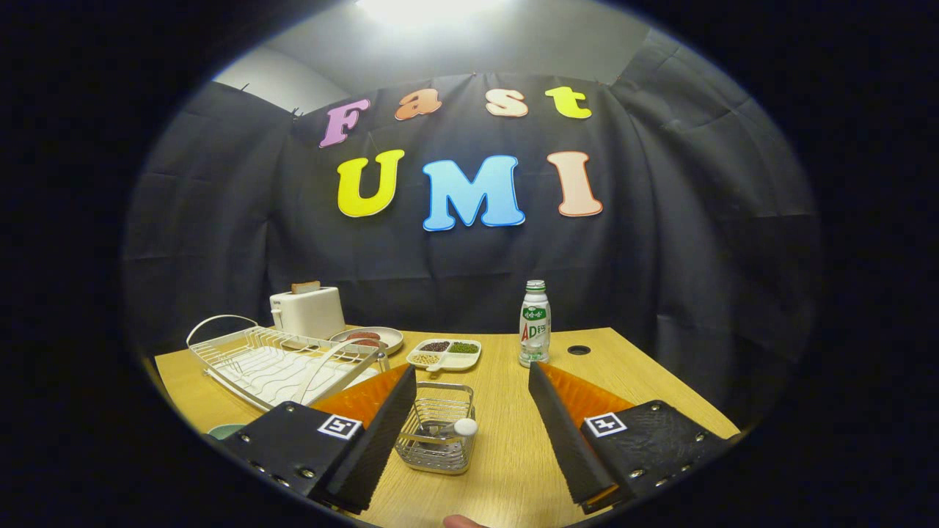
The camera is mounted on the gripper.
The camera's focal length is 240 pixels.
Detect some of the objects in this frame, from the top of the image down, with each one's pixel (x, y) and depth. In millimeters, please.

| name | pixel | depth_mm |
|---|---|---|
| colorful wall letter | [422, 101] | 770 |
| colorful wall letter | [506, 103] | 753 |
| colorful wall letter | [345, 116] | 773 |
| colorful wall letter | [493, 182] | 771 |
| colorful wall letter | [579, 200] | 742 |
| colorful wall letter | [351, 203] | 796 |
| white toaster | [315, 314] | 530 |
| white green bottle | [535, 320] | 430 |
| white divided plate | [392, 338] | 604 |
| white divided plate | [461, 361] | 464 |

